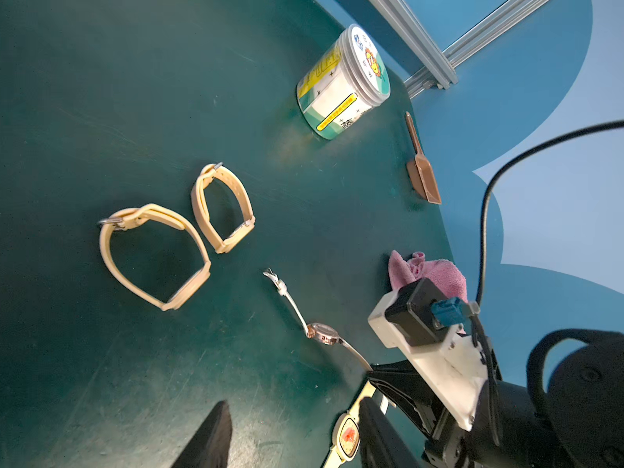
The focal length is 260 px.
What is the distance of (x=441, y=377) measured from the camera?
177 mm

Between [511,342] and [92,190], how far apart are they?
774 mm

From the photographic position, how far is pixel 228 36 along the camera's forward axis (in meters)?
0.290

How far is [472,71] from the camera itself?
0.652 metres

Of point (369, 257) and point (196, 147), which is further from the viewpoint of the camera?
point (369, 257)

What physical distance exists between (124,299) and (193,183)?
9.7 cm

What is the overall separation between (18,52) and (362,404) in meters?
0.260

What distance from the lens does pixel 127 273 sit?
0.523 feet

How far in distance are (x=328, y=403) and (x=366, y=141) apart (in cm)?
37.2

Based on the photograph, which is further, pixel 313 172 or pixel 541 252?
pixel 541 252

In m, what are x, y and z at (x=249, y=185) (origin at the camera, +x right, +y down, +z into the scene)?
(-0.062, -0.042, 0.252)

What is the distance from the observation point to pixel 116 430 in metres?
0.133

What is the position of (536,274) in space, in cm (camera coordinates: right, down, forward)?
(46.7, 8.2, 57.5)

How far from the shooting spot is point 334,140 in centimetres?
38.7

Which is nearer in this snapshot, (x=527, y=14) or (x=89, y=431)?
(x=89, y=431)

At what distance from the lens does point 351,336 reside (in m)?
0.297

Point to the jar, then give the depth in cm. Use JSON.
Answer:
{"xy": [343, 80], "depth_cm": 30.1}

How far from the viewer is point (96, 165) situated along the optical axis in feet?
0.544
